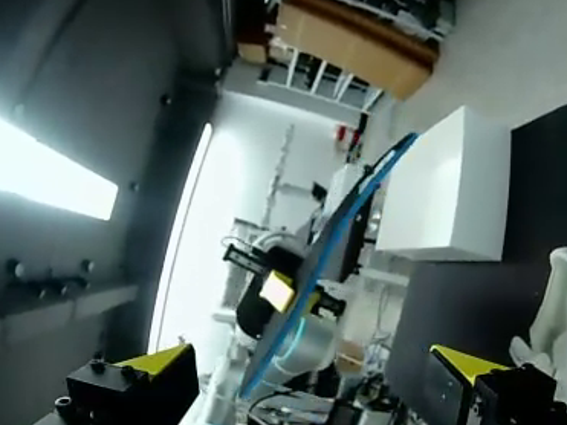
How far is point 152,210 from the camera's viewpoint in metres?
4.93

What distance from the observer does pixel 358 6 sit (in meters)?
2.92

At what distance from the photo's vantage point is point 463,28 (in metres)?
2.38

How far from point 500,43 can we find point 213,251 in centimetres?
453.2

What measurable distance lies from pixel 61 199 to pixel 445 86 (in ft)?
10.54

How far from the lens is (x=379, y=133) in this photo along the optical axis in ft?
14.13

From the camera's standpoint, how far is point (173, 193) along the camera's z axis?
4981 mm

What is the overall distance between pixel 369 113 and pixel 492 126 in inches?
190.50

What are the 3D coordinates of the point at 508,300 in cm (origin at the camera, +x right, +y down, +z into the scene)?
(42.0, 16.0, 48.4)

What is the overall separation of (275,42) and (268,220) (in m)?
2.48

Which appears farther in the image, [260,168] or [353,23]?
[260,168]

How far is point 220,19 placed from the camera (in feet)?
13.37

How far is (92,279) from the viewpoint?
383.3 cm

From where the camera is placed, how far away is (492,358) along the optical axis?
0.47 metres

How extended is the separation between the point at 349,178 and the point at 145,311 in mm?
4334

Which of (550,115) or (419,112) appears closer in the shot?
(550,115)

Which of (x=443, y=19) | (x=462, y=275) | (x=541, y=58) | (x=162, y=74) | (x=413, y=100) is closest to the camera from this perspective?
(x=462, y=275)

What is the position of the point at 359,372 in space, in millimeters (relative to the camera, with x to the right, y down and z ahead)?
(647, 1387, 2515)

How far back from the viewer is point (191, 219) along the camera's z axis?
195.53 inches

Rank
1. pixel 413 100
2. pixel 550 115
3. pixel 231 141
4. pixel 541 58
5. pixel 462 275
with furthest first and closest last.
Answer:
pixel 231 141 → pixel 413 100 → pixel 541 58 → pixel 462 275 → pixel 550 115

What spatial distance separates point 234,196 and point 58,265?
2816 millimetres

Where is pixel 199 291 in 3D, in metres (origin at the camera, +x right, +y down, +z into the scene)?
(-1.329, 1.204, 4.840)
